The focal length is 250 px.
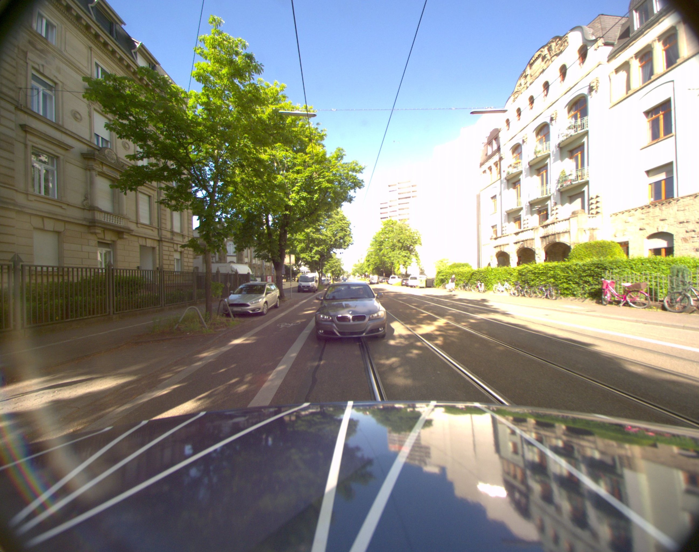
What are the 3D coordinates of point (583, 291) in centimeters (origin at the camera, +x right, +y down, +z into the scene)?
(1133, 62, 1197)

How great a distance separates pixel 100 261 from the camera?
14.9m

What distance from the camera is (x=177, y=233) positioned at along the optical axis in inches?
837

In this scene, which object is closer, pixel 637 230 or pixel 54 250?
pixel 54 250

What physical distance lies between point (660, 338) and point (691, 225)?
11893 mm

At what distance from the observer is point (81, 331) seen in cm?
777

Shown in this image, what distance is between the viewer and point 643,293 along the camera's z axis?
30.3 ft

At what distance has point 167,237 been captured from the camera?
65.9ft

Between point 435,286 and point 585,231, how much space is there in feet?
51.5

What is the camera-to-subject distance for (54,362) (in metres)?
5.12

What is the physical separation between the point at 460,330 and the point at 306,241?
35168 millimetres

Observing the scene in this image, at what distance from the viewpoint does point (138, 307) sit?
10626mm

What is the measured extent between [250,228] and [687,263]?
69.8 ft

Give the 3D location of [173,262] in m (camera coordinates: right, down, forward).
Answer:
(-14.90, -1.34, 20.66)

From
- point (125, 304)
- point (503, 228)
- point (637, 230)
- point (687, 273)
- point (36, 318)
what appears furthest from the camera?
point (503, 228)

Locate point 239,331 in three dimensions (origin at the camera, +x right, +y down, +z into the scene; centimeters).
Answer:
(-370, 174, 811)

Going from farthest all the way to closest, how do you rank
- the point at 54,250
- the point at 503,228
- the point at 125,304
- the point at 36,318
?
the point at 503,228 → the point at 54,250 → the point at 125,304 → the point at 36,318

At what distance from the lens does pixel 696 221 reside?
1214 centimetres

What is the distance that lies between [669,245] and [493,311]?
11.6m

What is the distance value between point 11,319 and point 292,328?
723cm

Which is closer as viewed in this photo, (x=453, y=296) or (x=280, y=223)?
(x=280, y=223)

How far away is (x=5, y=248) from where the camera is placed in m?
10.4

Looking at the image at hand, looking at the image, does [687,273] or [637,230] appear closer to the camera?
[687,273]
